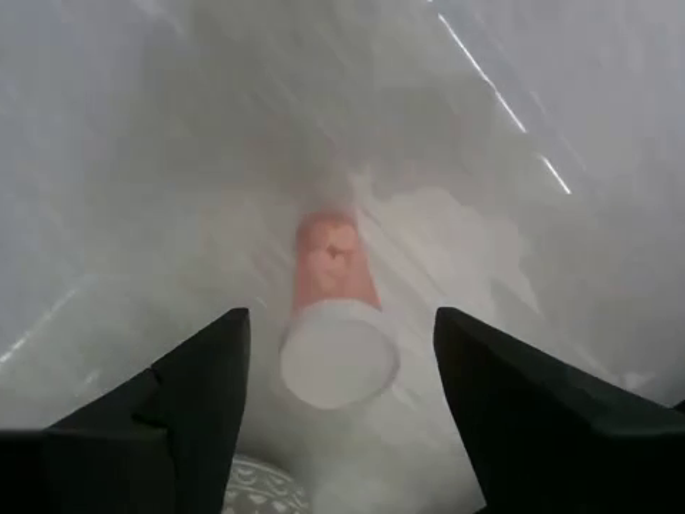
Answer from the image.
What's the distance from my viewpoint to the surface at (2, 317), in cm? ~17 cm
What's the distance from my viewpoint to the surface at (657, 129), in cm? ~15 cm
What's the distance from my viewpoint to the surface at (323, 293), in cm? ~11 cm
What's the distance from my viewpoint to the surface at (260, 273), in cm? ~17 cm
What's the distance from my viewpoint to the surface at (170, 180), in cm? ~15 cm
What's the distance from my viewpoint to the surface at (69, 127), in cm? ~14 cm
